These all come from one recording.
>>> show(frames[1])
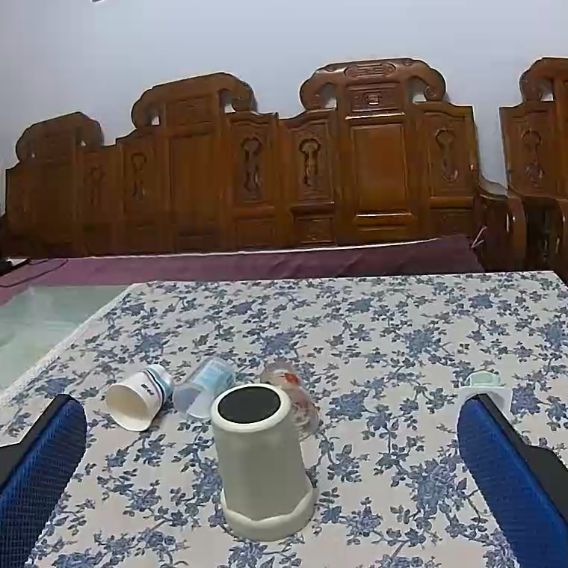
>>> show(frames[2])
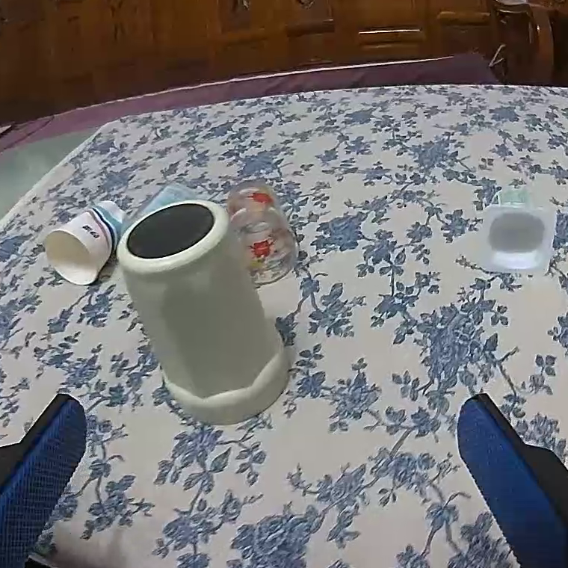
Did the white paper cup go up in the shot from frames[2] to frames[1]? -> no
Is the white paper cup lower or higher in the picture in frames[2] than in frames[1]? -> higher
